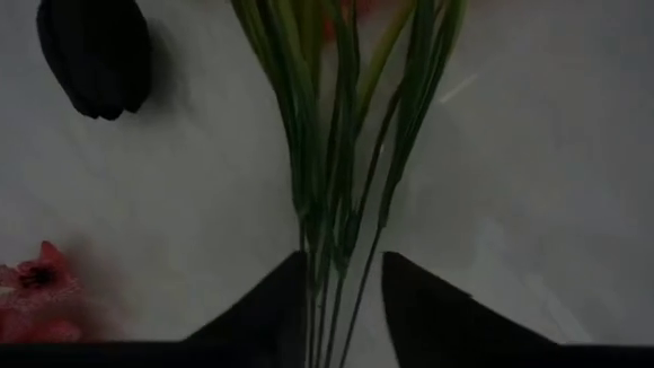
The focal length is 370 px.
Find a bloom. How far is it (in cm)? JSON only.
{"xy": [44, 283], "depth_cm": 14.9}
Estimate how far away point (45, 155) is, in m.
0.161
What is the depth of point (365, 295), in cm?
16.4
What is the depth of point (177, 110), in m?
0.157
